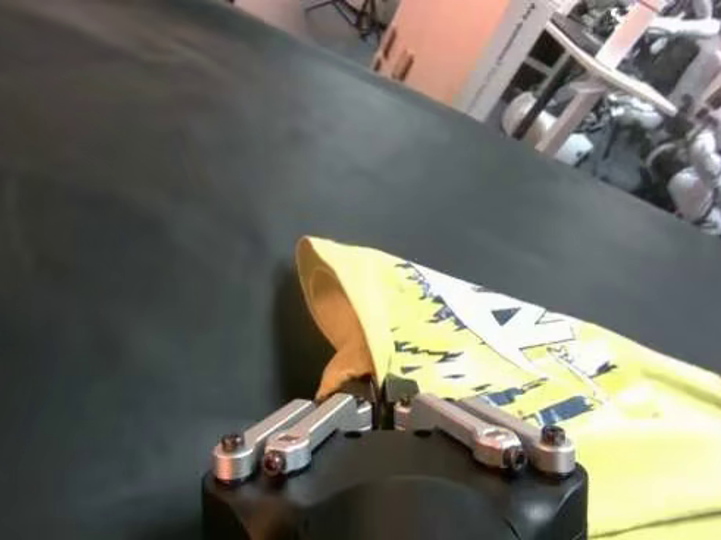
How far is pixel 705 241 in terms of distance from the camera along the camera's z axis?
2.198 ft

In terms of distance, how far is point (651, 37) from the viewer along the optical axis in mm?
2523

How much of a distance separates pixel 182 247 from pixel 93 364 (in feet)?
0.26

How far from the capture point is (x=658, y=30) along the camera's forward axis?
2.40 m

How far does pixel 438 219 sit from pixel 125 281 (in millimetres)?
240

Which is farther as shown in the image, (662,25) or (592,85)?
(662,25)

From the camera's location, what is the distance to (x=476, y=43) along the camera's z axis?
1.15 m

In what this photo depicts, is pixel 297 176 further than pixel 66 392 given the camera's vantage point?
Yes

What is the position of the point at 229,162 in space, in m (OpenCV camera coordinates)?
(-0.085, -0.070, 0.314)

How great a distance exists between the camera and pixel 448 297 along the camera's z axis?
294mm

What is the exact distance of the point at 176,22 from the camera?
405 millimetres

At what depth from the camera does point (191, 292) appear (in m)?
0.23

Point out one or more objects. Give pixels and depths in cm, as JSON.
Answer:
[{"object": "cloth", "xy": [522, 367], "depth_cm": 28.7}]

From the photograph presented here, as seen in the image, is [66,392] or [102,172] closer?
[66,392]

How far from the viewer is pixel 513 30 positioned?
1092 millimetres

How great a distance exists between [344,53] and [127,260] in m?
2.92

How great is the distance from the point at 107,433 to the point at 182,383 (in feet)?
0.11

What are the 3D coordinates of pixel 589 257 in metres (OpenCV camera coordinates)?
(0.221, -0.012, 0.464)
